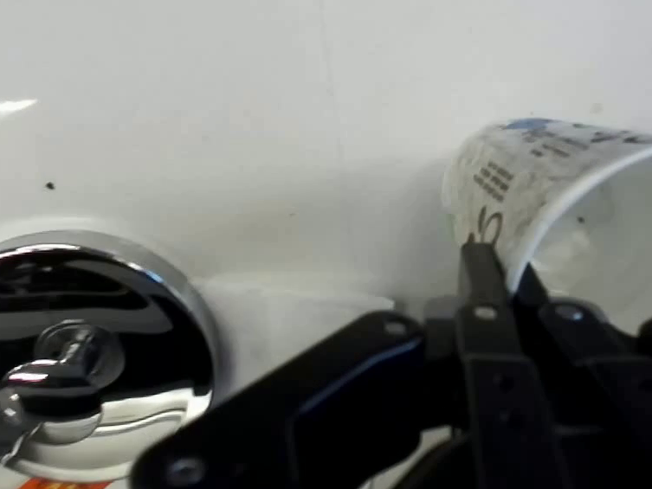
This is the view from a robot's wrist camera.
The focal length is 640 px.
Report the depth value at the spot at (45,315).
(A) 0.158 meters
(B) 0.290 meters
(B)
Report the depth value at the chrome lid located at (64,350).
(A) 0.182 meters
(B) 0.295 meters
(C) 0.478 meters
(B)
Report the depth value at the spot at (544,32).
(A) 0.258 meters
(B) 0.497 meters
(A)
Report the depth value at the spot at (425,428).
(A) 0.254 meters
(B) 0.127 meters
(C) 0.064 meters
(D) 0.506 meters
(B)
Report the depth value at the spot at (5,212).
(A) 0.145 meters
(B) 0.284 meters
(B)
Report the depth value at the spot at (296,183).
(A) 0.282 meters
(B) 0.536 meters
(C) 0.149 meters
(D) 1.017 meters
(A)
